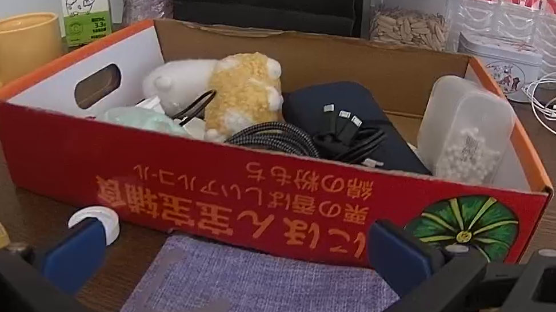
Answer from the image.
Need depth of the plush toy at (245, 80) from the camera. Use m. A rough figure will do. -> 0.32
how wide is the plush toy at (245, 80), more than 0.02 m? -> yes
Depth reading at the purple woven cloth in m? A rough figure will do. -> 0.20
